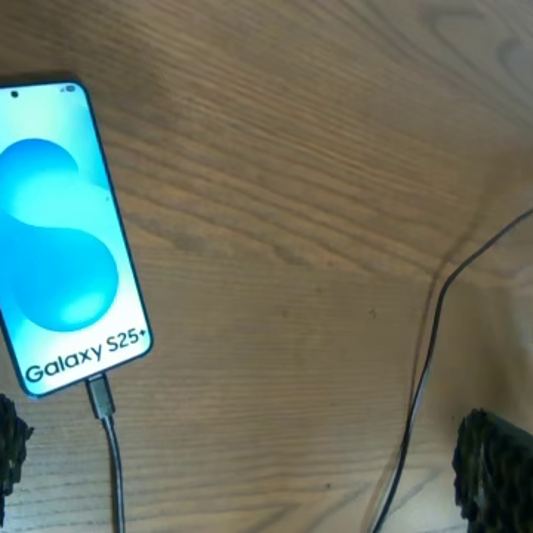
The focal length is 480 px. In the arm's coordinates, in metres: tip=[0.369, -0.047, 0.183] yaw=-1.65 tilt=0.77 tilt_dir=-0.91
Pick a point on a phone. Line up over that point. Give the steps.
Phone: at (19, 138)
Where the gripper would land: (28, 340)
Offset right in the image ≈ -0.007 m
Offset up in the image ≈ 0.102 m
Image right, in the arm's axes = (cos(yaw), sin(yaw)) = (cos(-1.65), sin(-1.65)) = (-0.079, -0.997)
Image up, in the arm's axes = (-sin(yaw), cos(yaw)) = (0.997, -0.079)
Move = offset right * image right + offset up * image up = -0.007 * (-0.079, -0.997) + 0.102 * (0.997, -0.079) = (0.102, -0.001) m
New position = tip + move = (0.369, -0.047) + (0.102, -0.001) = (0.471, -0.048) m
Distance to move = sqrt(0.102^2 + (-0.001)^2) = 0.102 m
Lined up before moving (within 0.02 m)? 0.102 >= 0.02, so no
